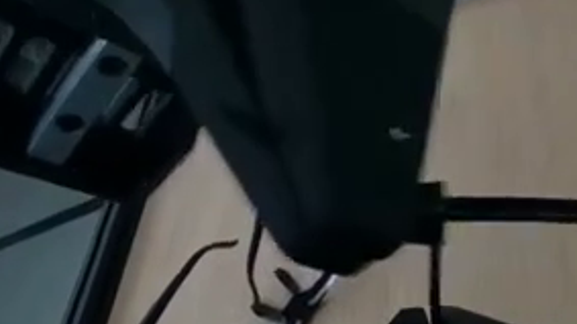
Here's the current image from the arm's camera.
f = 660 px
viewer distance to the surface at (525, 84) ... 0.330 metres
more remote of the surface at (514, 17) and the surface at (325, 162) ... The surface at (514, 17)
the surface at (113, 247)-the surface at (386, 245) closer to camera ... The surface at (386, 245)
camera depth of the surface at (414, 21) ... 0.082 metres
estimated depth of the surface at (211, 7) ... 0.080 metres
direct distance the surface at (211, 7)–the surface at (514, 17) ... 0.321 metres
